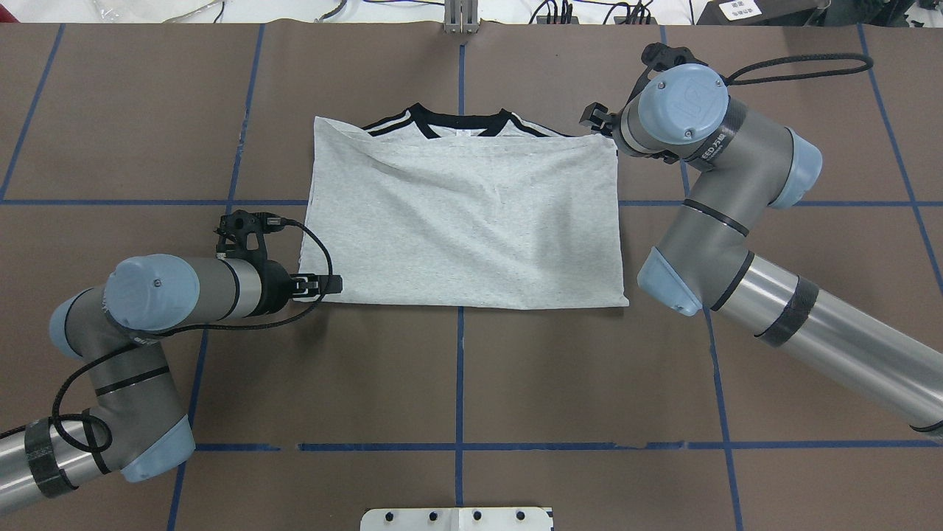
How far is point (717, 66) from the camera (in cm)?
101.4
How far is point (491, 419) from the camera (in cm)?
77.1
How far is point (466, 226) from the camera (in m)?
0.88
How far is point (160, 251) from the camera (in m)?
0.86
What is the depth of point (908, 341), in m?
0.49
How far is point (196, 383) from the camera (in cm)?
78.7
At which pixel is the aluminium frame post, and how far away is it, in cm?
(460, 16), 99.1 cm
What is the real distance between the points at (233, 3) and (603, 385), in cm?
116.9
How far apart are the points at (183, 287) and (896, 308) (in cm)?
104.3
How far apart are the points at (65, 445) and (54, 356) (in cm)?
35.8
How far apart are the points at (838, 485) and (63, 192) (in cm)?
132.4
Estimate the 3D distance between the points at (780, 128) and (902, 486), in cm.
59.9
